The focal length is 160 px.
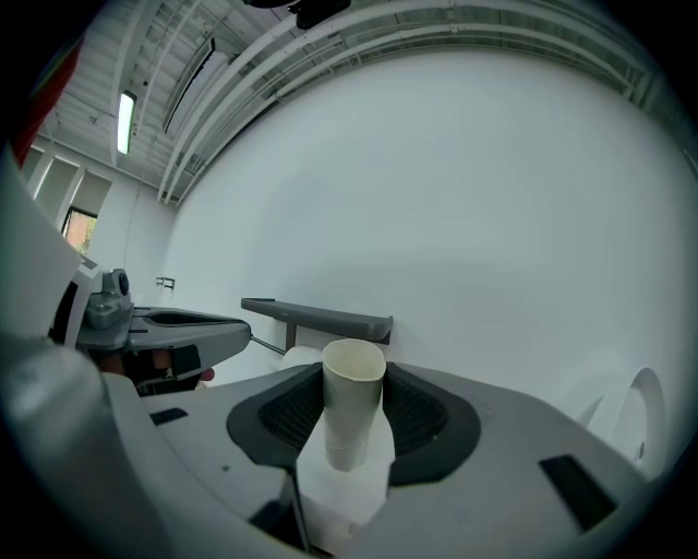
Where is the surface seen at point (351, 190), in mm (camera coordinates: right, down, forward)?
(-1, -203, 342)

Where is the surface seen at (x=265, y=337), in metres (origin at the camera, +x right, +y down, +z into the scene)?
(-0.227, 0.150, 0.389)

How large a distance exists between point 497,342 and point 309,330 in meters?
0.34

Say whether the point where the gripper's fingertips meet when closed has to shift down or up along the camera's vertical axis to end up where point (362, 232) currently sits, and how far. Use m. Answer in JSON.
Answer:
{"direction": "up", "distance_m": 0.149}

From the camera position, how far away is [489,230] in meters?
0.22

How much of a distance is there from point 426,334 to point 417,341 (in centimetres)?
1.9

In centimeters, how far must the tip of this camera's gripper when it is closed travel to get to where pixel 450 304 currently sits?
20.5

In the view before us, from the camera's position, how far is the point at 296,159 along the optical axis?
470 mm

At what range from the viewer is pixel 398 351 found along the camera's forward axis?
0.835ft

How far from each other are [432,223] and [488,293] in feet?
0.48

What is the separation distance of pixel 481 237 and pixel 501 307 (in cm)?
11.5

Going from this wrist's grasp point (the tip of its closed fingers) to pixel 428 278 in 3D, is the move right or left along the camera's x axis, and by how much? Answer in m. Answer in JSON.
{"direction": "right", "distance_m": 0.130}

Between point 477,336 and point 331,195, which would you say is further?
point 331,195

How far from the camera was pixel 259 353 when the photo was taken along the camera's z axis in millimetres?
392

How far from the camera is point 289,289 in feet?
1.23

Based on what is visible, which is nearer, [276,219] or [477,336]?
[477,336]

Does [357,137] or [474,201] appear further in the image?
[357,137]

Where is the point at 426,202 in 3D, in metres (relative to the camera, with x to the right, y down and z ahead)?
(0.137, -0.143, 0.270)

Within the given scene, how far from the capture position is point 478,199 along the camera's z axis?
0.23m

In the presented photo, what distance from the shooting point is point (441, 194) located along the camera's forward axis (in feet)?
0.85

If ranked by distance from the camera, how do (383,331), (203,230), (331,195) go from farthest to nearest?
1. (203,230)
2. (331,195)
3. (383,331)

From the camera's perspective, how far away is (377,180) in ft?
1.05

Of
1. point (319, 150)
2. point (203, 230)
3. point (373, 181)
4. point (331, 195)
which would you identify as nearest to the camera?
point (373, 181)

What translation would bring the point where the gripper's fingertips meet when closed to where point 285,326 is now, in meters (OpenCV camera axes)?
(-0.152, 0.057, 0.261)

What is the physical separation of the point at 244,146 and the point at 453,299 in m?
1.39

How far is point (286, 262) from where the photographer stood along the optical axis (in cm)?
39.3

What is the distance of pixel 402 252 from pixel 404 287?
0.06 meters
